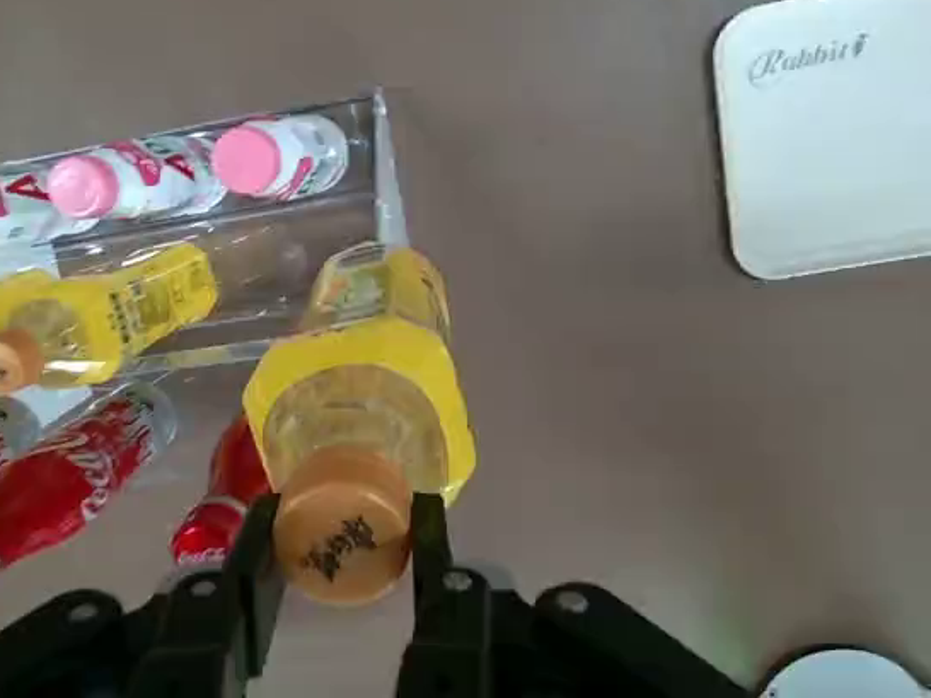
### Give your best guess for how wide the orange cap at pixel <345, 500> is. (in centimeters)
A grasp on the orange cap at pixel <345, 500> requires a jaw opening of about 2.7 centimeters.

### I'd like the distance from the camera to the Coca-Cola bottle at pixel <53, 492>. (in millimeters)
The distance from the camera to the Coca-Cola bottle at pixel <53, 492> is 324 millimeters.

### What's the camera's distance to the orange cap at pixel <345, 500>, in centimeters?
The depth of the orange cap at pixel <345, 500> is 13.2 centimeters.

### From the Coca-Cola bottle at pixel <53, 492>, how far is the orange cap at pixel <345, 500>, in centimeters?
The vector from the Coca-Cola bottle at pixel <53, 492> to the orange cap at pixel <345, 500> has a length of 25.4 centimeters.

